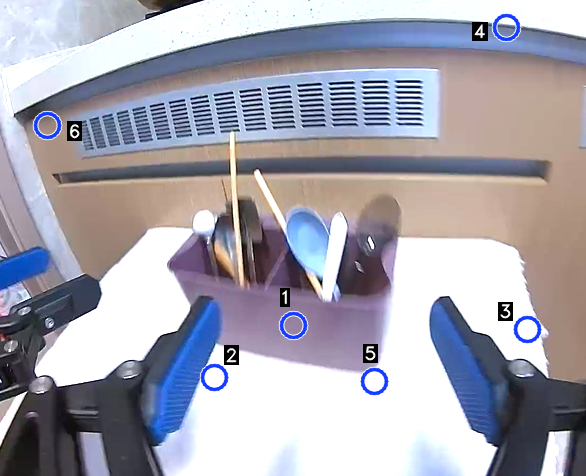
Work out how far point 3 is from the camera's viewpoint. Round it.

26 cm

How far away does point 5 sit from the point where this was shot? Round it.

27 cm

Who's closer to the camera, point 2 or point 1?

Point 1

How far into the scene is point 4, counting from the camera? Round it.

25 cm

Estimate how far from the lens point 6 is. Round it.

51 cm

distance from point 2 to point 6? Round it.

58 cm

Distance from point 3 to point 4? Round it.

31 cm

